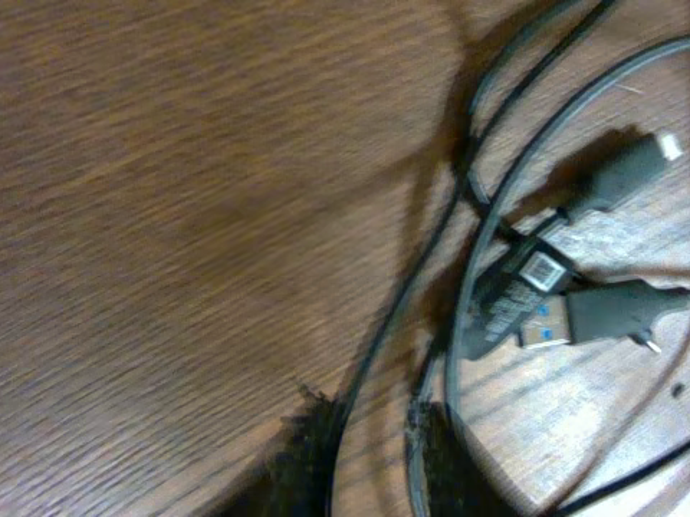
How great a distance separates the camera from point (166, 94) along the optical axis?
10.2 cm

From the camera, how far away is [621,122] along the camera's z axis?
128 millimetres

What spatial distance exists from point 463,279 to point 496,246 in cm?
1.4

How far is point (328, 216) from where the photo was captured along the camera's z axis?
4.51 inches

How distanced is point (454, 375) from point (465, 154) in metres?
0.062

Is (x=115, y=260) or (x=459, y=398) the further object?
(x=459, y=398)

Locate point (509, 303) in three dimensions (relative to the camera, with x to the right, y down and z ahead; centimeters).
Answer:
(4.5, 1.2, 12.4)

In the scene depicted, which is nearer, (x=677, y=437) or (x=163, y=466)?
(x=163, y=466)

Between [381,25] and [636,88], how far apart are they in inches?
3.06

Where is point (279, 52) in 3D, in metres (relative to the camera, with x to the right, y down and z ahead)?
(-0.014, -0.046, 0.105)

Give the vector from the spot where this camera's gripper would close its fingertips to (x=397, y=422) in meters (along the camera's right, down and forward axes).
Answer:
(0.007, 0.012, 0.035)

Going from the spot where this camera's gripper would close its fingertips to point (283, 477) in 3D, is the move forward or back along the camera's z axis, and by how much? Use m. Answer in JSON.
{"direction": "back", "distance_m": 0.031}

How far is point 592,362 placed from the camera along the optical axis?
0.141m

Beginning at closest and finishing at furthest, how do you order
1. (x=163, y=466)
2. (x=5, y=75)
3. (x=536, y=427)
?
(x=5, y=75)
(x=163, y=466)
(x=536, y=427)

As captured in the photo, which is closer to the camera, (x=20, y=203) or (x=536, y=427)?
(x=20, y=203)

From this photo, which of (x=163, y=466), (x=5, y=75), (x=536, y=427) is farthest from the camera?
(x=536, y=427)

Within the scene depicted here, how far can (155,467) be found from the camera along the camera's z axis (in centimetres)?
11.7

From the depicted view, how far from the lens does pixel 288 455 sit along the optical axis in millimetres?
70

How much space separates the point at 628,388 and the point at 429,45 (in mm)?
126

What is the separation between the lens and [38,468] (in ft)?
0.364

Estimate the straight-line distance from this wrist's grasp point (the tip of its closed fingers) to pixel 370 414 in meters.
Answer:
0.033

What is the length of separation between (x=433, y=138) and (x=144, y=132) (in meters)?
0.066

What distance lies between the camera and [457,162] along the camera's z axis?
0.391 feet

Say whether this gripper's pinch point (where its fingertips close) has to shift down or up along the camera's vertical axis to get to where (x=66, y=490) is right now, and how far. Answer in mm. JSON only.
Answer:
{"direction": "down", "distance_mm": 20}

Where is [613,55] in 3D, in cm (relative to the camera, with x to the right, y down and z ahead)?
(7.5, -5.7, 12.4)

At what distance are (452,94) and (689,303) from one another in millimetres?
108

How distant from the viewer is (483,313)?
0.124m
